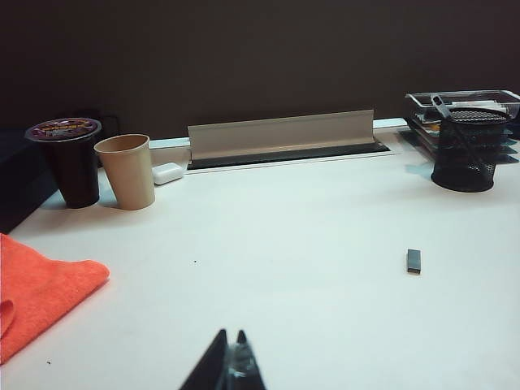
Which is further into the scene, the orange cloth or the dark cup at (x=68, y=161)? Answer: dark cup
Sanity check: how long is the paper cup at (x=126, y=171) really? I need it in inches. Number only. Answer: 4.3
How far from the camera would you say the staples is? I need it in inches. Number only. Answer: 15.1
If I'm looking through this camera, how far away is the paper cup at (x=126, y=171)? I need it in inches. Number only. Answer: 19.8
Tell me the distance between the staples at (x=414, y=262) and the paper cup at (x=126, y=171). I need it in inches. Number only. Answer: 14.9
